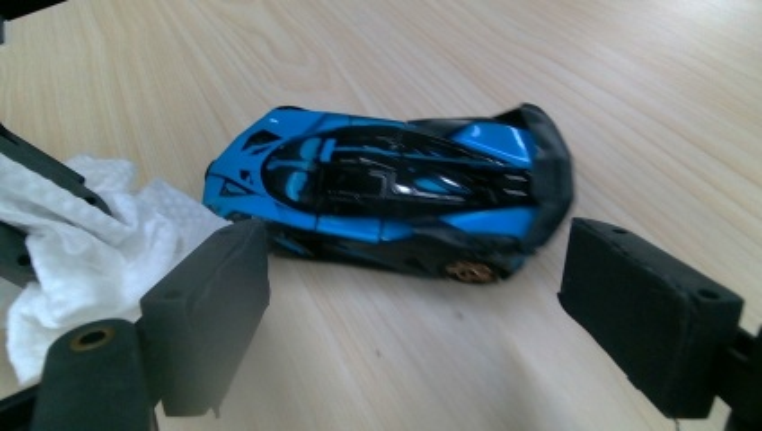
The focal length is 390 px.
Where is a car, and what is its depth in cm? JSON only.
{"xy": [435, 196], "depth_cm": 14.0}
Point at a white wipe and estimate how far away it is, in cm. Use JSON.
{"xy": [101, 255], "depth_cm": 10.5}
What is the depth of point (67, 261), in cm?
9.8
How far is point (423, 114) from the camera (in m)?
0.21
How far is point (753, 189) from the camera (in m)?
0.16
